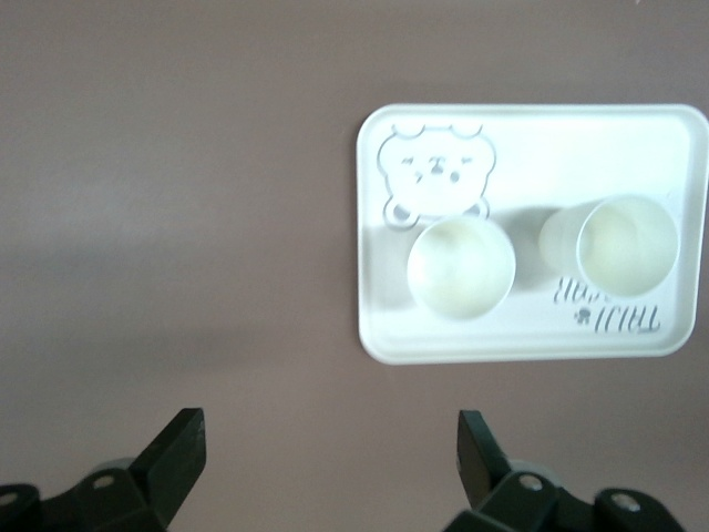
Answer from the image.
If the gripper moved a little to the left in this view, would it get closer to the cup seen at (461, 266)?
A: yes B: no
=> B: no
Seen from the camera, would moving leftward make the gripper's sideways miss of the cup seen at (461, 266) worse?
A: yes B: no
=> A: yes
